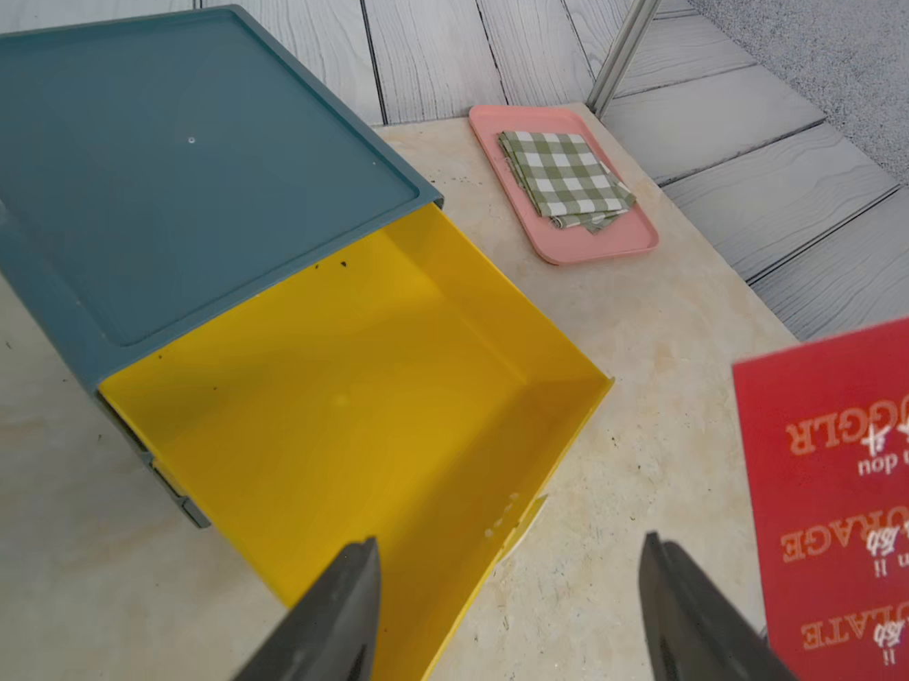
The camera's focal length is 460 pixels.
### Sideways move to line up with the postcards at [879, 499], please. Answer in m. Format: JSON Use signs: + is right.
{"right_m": 0.13}

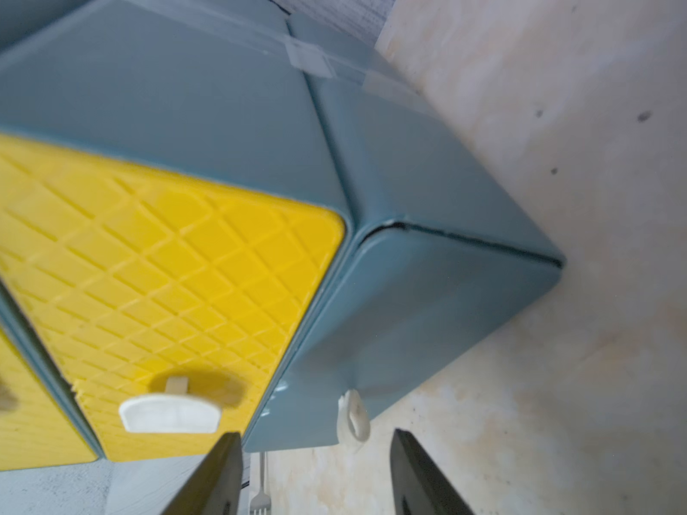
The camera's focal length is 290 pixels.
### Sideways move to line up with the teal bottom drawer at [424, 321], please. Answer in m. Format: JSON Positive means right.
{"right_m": 0.04}

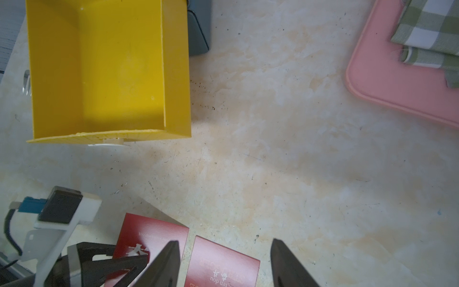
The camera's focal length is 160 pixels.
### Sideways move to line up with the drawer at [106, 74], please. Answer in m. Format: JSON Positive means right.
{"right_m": -0.17}

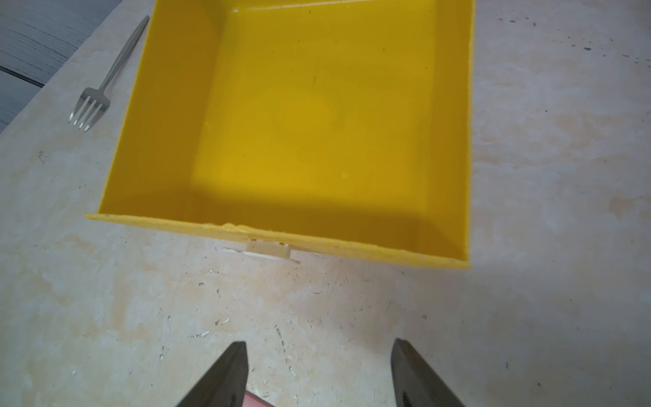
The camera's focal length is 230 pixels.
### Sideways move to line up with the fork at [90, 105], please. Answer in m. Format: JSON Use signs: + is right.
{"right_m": -0.33}

